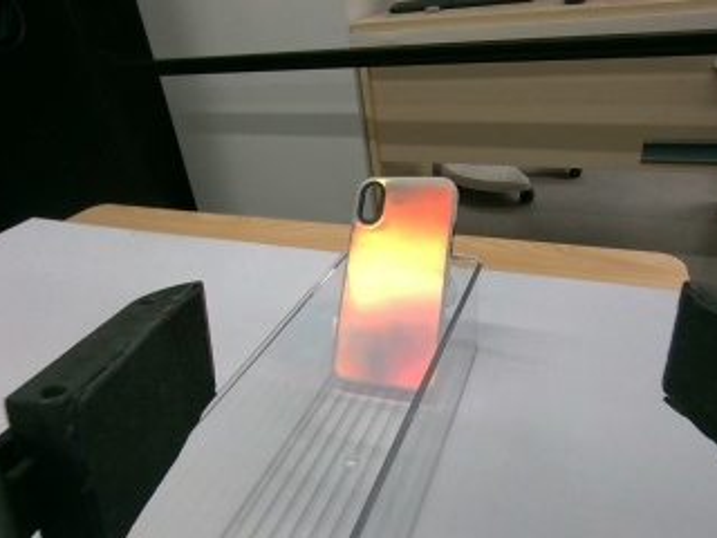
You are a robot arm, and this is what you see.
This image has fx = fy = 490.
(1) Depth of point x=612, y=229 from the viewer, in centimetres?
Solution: 166.0 cm or so.
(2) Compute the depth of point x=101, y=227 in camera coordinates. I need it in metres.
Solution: 0.642 m.
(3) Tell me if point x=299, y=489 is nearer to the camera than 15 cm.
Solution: no
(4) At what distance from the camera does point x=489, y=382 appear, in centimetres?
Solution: I'd estimate 32.3 cm.
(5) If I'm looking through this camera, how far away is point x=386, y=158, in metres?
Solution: 1.593 m or so.
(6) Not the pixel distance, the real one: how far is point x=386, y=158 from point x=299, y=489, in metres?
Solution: ~1.412 m
